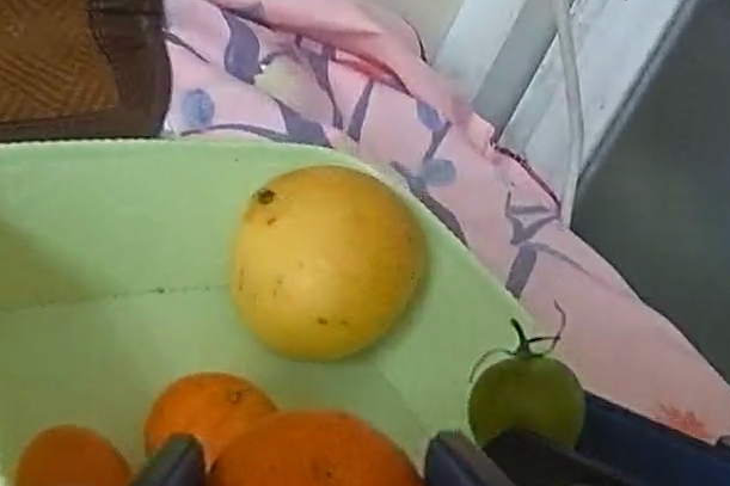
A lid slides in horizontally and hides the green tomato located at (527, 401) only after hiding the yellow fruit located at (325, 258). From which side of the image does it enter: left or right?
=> left
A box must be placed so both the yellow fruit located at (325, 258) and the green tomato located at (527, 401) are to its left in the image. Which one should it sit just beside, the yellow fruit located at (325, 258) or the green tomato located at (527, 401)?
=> the green tomato
